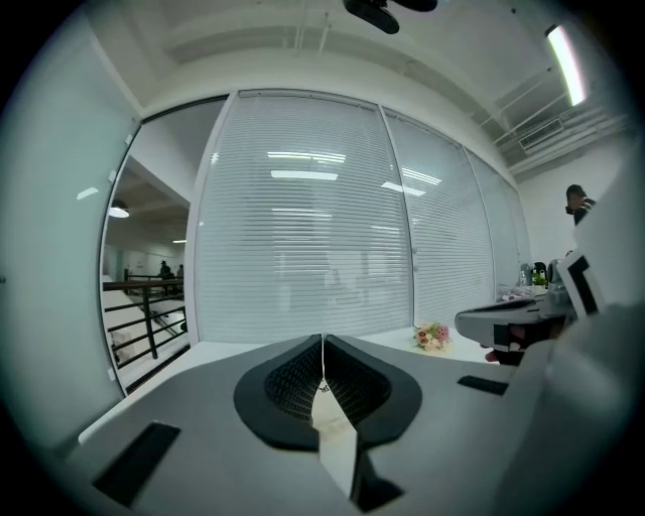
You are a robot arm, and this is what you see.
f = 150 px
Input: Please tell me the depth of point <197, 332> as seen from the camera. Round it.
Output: Its depth is about 54 cm.
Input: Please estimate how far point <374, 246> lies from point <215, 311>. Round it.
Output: My estimate is 81 cm.
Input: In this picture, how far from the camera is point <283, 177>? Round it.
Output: 68 cm or so.
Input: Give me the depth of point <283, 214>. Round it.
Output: About 67 cm from the camera.
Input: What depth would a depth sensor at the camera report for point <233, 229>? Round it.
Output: 62 cm.
